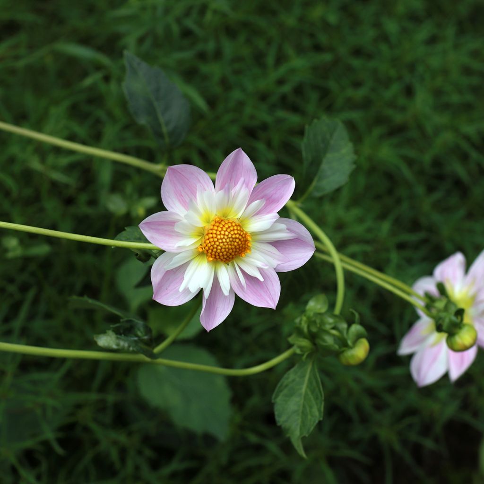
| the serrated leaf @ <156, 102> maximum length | 6.2 cm |
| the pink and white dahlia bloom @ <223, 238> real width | 8.4 cm |
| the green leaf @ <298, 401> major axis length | 4.6 cm |
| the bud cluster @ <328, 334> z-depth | 41.6 cm |
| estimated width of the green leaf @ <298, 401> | 2.5 cm |
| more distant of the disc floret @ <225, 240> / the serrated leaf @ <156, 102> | the serrated leaf |
